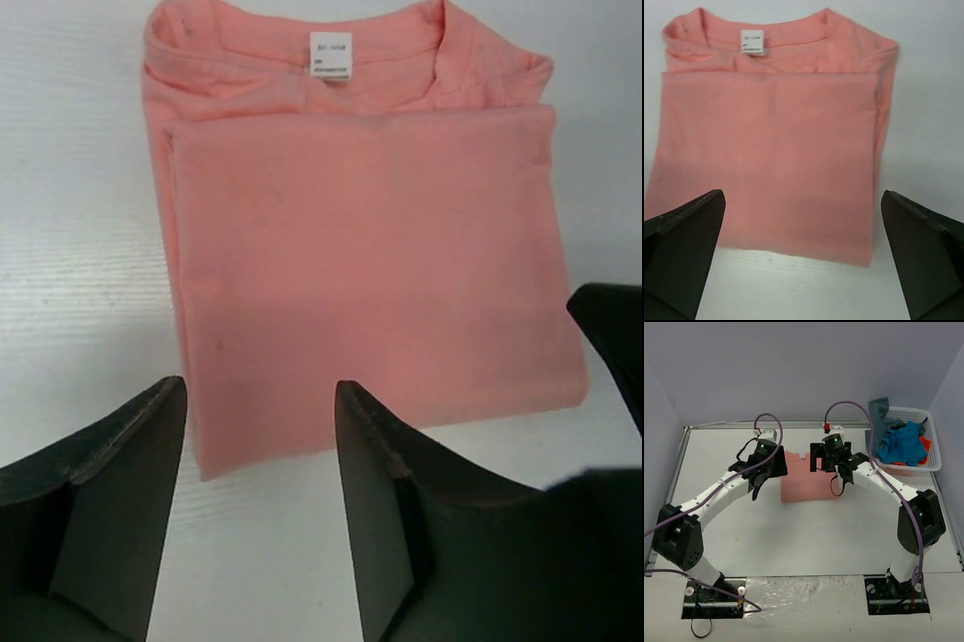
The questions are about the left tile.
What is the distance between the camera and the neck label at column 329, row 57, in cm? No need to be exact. 29 centimeters
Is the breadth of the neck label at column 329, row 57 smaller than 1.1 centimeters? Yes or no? no
